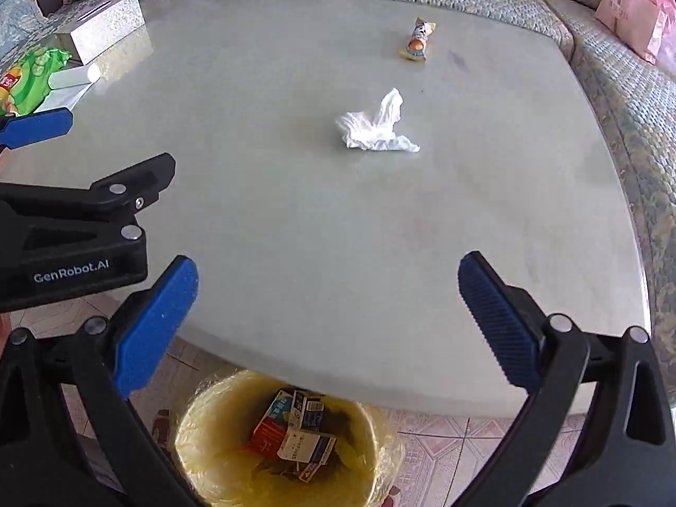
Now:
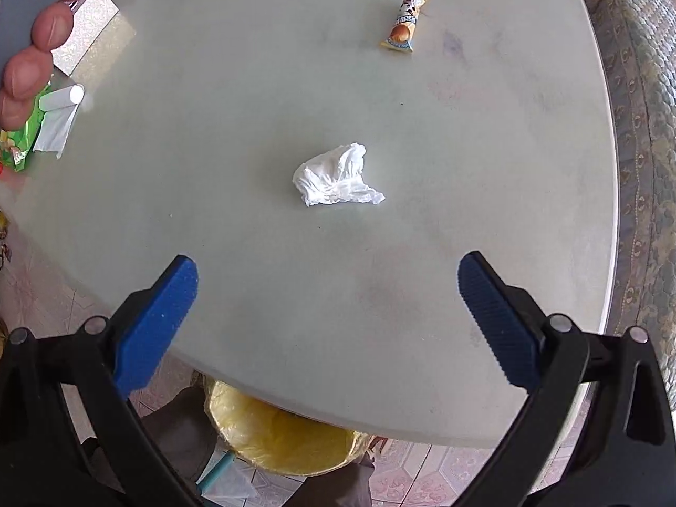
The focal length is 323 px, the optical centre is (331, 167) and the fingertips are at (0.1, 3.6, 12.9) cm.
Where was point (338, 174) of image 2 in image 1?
[379, 117]
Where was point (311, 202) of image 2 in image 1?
[352, 142]
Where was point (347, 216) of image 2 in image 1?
[384, 163]
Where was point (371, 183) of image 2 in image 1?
[405, 135]
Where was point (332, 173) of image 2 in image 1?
[372, 118]
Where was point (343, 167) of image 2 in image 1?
[384, 109]
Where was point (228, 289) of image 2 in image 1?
[265, 225]
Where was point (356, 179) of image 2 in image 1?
[392, 129]
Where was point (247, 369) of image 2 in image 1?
[271, 333]
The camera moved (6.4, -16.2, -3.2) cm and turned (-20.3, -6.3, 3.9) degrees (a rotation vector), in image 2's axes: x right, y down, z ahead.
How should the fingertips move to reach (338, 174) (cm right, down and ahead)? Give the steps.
In image 1: (379, 117)
Lens distortion: small
With the camera's turn undone = (379, 117) rotated by (20.3, 6.3, -3.9) degrees = (417, -21)
Shift in y = -21 - 174 = -195 px
Pixels from centre = -21 - 167 = -188 px
Depth = (focal length * move down - pixels from centre * move ahead) / shift = (323 * (-16.2) - (-188) * (-3.2)) / (-195) = (-5232.6 - 601.6) / (-195) = -5834.2 / (-195) = 29.9 cm
Right of the camera = (x - centre x) * depth / focal length = (338 - 331) * 29.9 / 323 = 0.6 cm
Down from the camera = (y - centre y) * depth / focal length = (174 - 167) * 29.9 / 323 = 0.6 cm
From the fingertips = (right, down, depth) - fingertips = (0.6, 0.6, 29.9) - (0.1, 3.6, 12.9) = (0.5, -3.0, 17.0) cm
Would the fingertips close on that exact spot? no
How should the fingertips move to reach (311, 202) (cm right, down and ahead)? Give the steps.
In image 1: (352, 142)
Lens distortion: small
With the camera's turn undone = (352, 142) rotated by (20.3, 6.3, -3.9) degrees = (386, 14)
Shift in y = 14 - 202 = -188 px
Pixels from centre = 14 - 167 = -153 px
Depth = (focal length * move down - pixels from centre * move ahead) / shift = (323 * (-16.2) - (-153) * (-3.2)) / (-188) = (-5232.6 - 489.6) / (-188) = -5722.2 / (-188) = 30.4 cm
Right of the camera = (x - centre x) * depth / focal length = (311 - 331) * 30.4 / 323 = -1.9 cm
Down from the camera = (y - centre y) * depth / focal length = (202 - 167) * 30.4 / 323 = 3.3 cm
From the fingertips = (right, down, depth) - fingertips = (-1.9, 3.3, 30.4) - (0.1, 3.6, 12.9) = (-2.0, -0.3, 17.5) cm
Would the fingertips close on that exact spot? no
